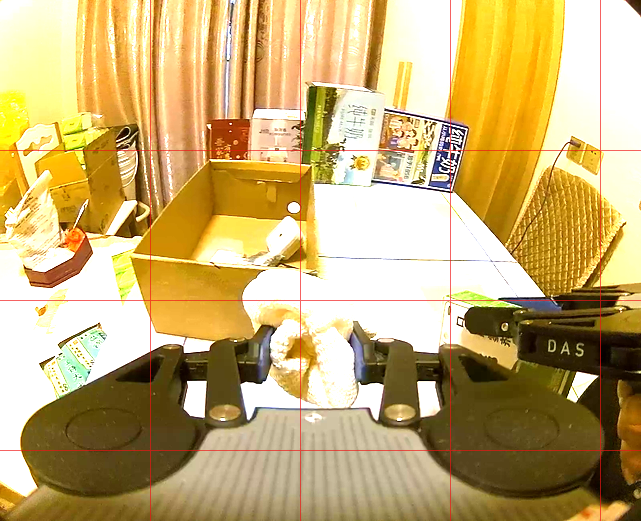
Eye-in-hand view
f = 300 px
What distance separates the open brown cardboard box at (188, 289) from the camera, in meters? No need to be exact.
0.31 metres
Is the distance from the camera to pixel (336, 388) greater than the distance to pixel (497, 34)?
no
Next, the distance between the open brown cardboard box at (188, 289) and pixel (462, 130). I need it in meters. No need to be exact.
0.85 metres
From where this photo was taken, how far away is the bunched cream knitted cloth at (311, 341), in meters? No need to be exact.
0.13 metres
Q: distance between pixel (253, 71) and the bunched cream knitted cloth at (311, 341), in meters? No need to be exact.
1.65 metres
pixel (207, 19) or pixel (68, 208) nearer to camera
pixel (68, 208)
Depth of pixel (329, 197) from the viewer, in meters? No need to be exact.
0.76 metres
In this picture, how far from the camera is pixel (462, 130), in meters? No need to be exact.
0.77 metres
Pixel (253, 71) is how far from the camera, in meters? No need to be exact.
1.38 metres
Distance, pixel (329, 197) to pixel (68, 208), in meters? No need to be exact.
1.05 metres
